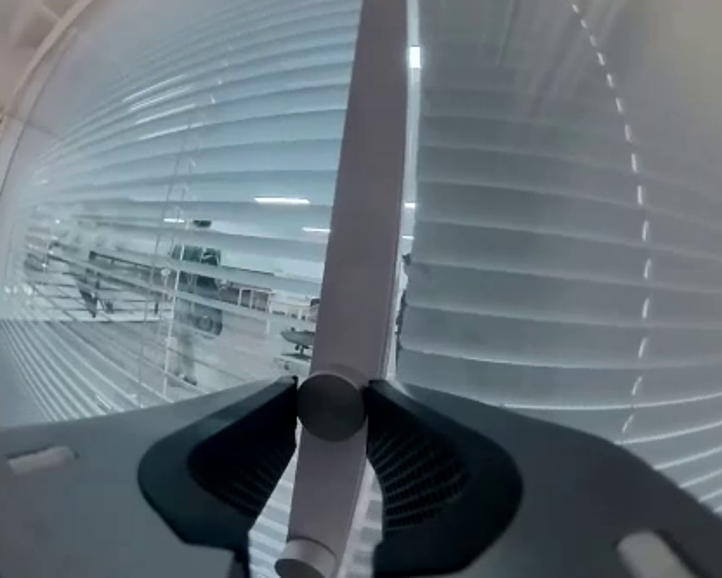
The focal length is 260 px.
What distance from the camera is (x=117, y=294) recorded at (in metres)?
0.200

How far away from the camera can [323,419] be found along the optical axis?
0.341 ft

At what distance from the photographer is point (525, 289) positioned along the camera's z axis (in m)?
0.124

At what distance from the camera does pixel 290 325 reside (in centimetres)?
16.0

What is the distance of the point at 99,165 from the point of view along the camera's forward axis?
214 mm

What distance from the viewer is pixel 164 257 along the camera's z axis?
0.186 m

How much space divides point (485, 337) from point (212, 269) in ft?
0.595

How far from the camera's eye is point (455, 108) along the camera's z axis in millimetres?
130

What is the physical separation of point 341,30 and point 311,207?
16.3 centimetres

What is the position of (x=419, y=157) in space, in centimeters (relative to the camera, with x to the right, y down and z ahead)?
(3.3, -7.1, 13.1)

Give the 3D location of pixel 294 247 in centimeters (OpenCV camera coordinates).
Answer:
(-4.2, -2.6, 16.1)

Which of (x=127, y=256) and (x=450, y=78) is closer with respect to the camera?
(x=450, y=78)

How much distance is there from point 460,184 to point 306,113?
4.76 inches

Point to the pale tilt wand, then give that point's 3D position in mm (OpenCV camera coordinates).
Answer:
(367, 164), at (3, -56, 110)

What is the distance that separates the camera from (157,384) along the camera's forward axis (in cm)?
18.6

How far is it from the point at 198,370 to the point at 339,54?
0.269 meters

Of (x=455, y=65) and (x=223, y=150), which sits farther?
(x=223, y=150)
